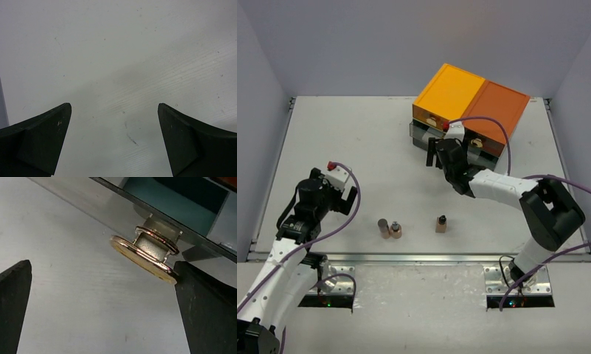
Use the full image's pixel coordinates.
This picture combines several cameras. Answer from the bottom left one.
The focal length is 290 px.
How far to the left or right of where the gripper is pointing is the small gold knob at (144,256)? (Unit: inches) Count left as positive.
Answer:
-0.8
